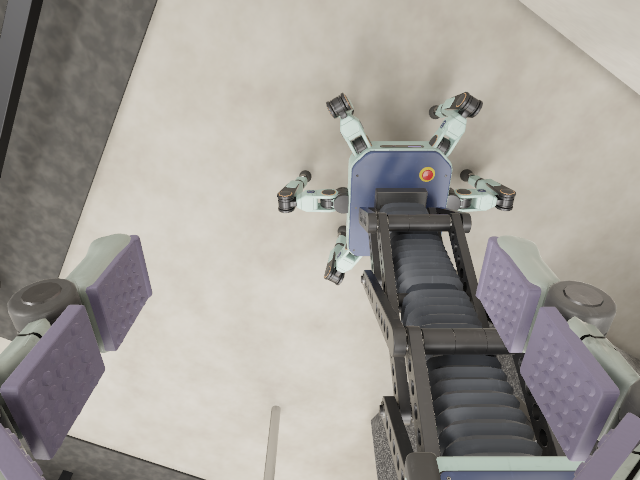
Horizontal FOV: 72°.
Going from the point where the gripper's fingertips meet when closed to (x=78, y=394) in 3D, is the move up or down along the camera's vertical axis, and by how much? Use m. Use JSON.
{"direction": "down", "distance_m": 0.029}

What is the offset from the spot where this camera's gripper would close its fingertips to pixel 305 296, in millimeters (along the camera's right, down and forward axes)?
(-63, 243, 1798)

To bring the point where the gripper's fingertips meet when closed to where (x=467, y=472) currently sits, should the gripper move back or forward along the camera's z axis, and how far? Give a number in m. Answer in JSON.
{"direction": "forward", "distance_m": 0.370}

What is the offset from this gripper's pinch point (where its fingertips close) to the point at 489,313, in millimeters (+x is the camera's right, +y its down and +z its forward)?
(54, 15, -6)

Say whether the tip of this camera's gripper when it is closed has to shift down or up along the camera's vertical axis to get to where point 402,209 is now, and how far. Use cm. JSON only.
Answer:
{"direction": "up", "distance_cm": 9.6}

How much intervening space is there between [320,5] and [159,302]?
137.5cm

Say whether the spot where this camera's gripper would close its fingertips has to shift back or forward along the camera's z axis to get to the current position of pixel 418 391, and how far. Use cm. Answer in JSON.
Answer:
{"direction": "forward", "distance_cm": 52.4}

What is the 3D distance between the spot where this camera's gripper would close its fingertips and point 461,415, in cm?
61.9

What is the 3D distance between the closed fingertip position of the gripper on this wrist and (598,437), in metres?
0.09

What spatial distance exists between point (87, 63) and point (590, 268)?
208.8cm

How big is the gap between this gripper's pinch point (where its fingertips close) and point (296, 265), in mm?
1721

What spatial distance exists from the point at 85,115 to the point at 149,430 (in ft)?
5.66

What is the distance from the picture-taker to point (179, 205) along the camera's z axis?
1713 millimetres

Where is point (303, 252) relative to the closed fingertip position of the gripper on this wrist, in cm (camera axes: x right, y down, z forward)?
(-6.7, 4.5, 168.2)

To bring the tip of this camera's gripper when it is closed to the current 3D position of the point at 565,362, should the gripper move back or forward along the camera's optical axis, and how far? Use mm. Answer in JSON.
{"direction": "back", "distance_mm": 47}

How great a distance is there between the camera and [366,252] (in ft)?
4.84

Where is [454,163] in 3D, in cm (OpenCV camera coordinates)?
(50.1, -28.5, 162.7)

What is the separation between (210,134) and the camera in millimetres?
1571

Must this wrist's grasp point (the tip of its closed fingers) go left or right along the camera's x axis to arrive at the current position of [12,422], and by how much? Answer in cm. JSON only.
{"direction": "left", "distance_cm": 6.3}

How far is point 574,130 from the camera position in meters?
1.56
